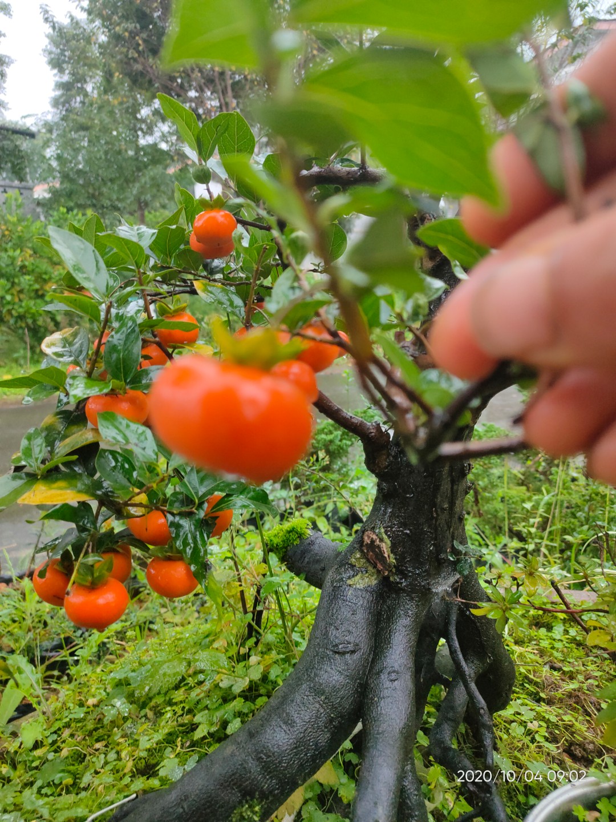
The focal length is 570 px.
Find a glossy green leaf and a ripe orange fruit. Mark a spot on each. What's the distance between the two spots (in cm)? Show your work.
Glossy green leaf: at (410, 117), depth ≈ 10.5 cm
Ripe orange fruit: at (230, 416), depth ≈ 11.2 cm
Offset in the image plane ≈ 6.5 cm
Depth offset = 11.2 - 10.5 = 0.7 cm
Straight-line distance = √(offset in the image plane² + depth offset²) = √(6.5² + 0.7²) = 6.5 cm
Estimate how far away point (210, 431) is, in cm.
11.3
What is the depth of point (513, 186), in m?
0.126
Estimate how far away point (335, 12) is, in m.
0.104
